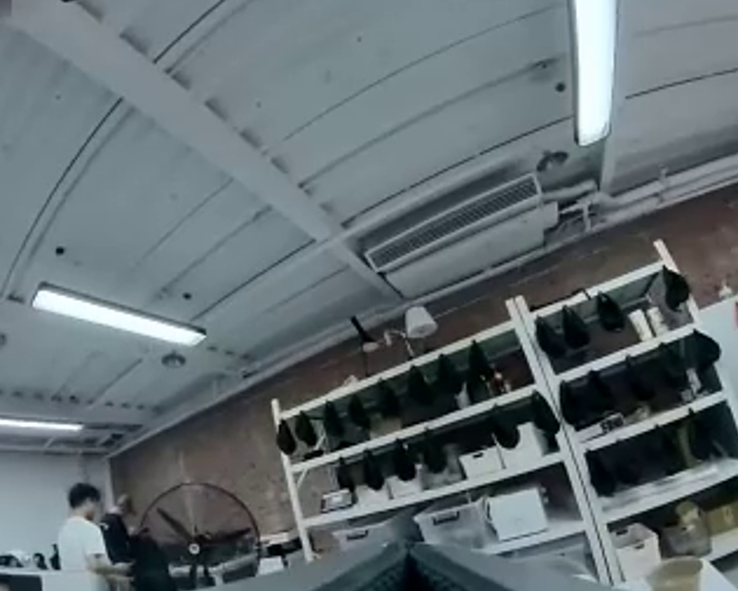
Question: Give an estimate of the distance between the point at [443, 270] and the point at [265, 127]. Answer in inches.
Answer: About 72.6 inches

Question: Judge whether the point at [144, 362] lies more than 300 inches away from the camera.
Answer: Nope

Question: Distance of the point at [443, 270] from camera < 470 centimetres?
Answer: Yep

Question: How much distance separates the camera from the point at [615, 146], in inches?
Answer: About 90.4 inches

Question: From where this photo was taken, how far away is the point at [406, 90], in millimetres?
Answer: About 2000 millimetres

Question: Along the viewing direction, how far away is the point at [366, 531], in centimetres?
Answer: About 226.7 centimetres

